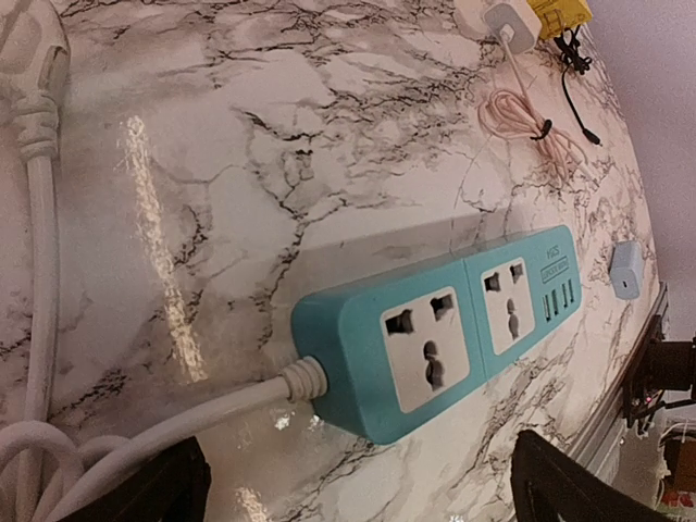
[request] If some code reports x(the yellow cube at (559, 15)) > x(the teal plastic two-socket power strip at (339, 331)) for this photo, which way across the image, right or left, does its x-axis run?
[reply] Right.
[request] After giving the photo a quarter turn to the left, is the gripper below or above the yellow cube at (559, 15)?
[reply] Below.
[request] Compared with the teal plastic two-socket power strip at (339, 331), does the yellow cube at (559, 15) need the focus ring turned more toward infinity?
[reply] Yes.
